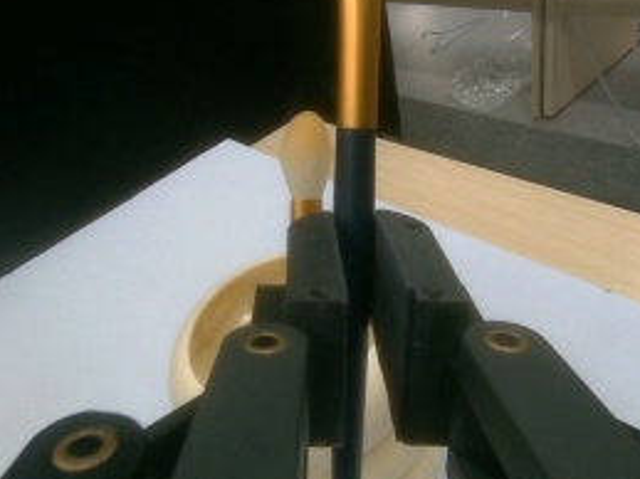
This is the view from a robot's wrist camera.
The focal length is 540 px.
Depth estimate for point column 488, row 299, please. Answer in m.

0.323 m

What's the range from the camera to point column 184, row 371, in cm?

20.3 cm

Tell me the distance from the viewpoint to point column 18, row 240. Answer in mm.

659 mm

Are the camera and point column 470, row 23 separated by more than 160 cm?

Yes

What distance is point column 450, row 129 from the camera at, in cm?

177.3 cm

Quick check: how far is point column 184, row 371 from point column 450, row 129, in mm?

1693 mm

